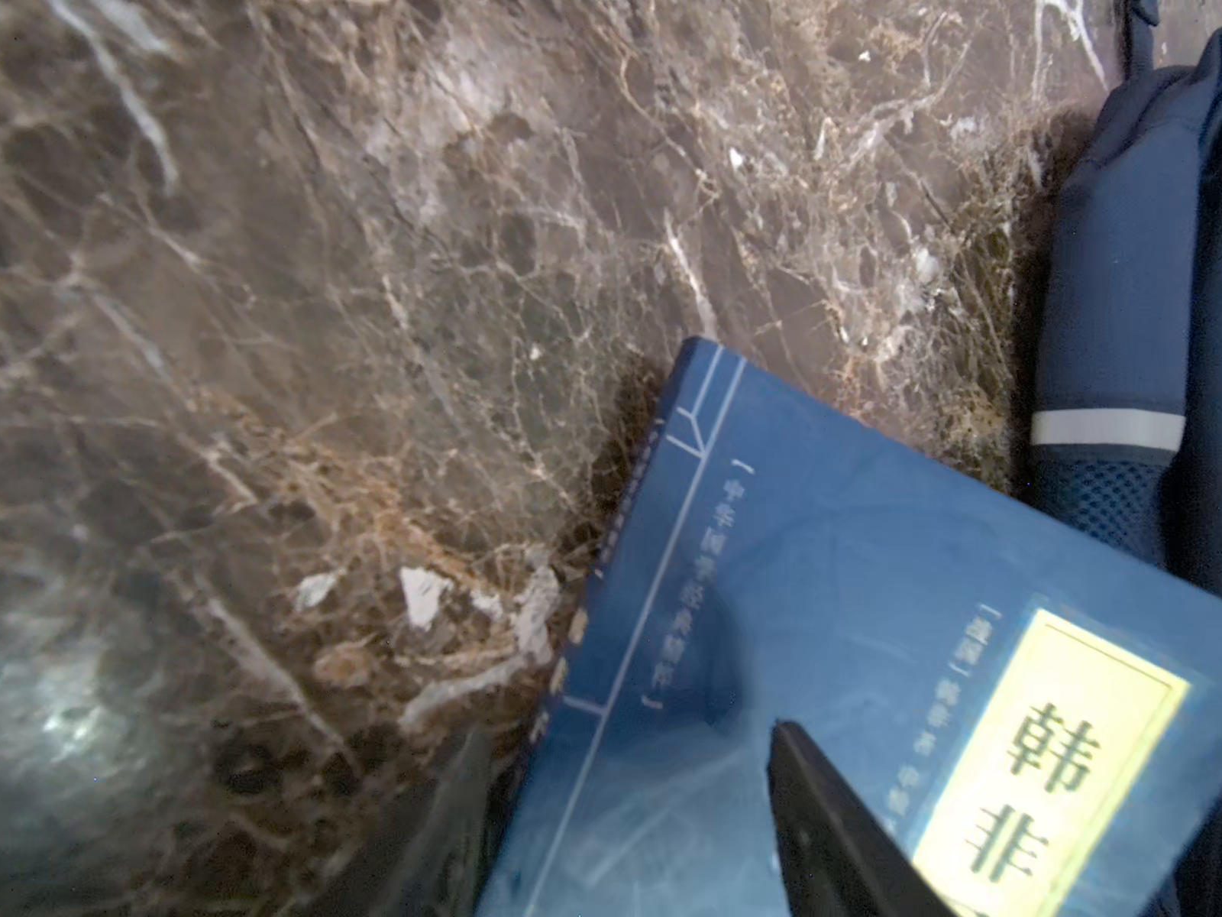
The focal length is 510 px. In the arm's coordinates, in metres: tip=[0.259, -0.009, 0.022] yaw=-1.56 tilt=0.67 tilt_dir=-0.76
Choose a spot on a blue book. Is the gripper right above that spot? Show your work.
Blue book: pixel (1028, 692)
Where the gripper would land: (608, 741)
Gap right in the picture: about 0.083 m
Gap up in the picture: about 0.004 m
Picture right, in the arm's axes = (cos(yaw), sin(yaw)) = (cos(-1.56), sin(-1.56)) = (0.011, -1.000)
Picture up, in the arm's axes = (-sin(yaw), cos(yaw)) = (1.000, 0.011)
Move = gap right * picture right + gap up * picture up = 0.083 * (0.011, -1.000) + 0.004 * (1.000, 0.011) = (0.005, -0.083) m
Goal = tip + move = (0.259, -0.009) + (0.005, -0.083) = (0.264, -0.092) m
Distance to move = sqrt(0.005^2 + (-0.083)^2) = 0.083 m
Lined up (within 0.02 m)? 0.083 >= 0.02, so no
